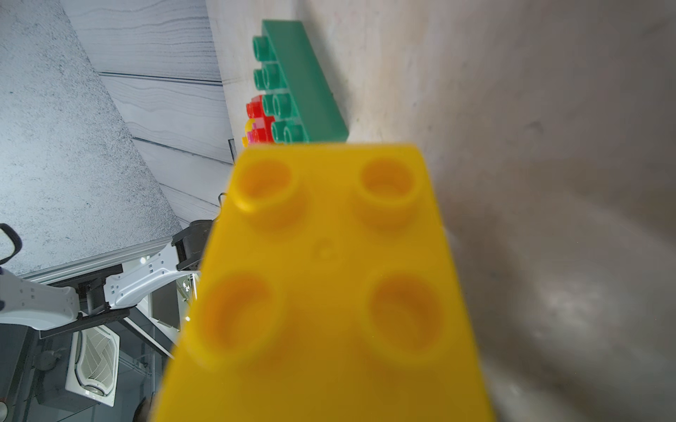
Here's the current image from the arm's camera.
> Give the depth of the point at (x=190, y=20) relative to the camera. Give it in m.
0.453 m.
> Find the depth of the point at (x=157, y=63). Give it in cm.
48.5 cm.
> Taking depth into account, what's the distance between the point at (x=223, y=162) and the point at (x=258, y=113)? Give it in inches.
22.8 in.
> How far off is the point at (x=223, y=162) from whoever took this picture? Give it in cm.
67.0 cm.
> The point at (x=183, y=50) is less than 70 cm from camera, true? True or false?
True.
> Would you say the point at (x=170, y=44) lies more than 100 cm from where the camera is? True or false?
False.
